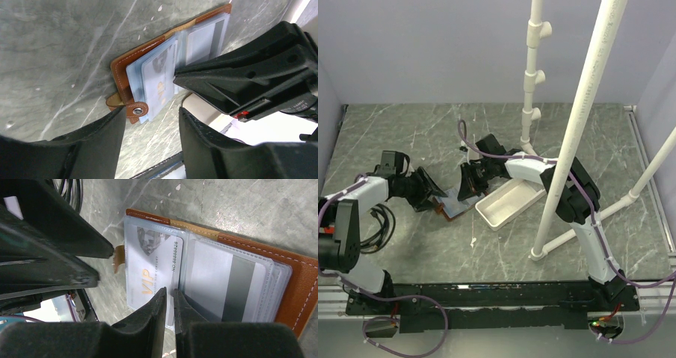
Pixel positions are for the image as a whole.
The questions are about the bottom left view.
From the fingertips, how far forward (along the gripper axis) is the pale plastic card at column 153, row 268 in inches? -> Roughly 0.7 inches ahead of the tips.
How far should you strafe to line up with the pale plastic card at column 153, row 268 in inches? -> 0.6 inches to the left, more or less.
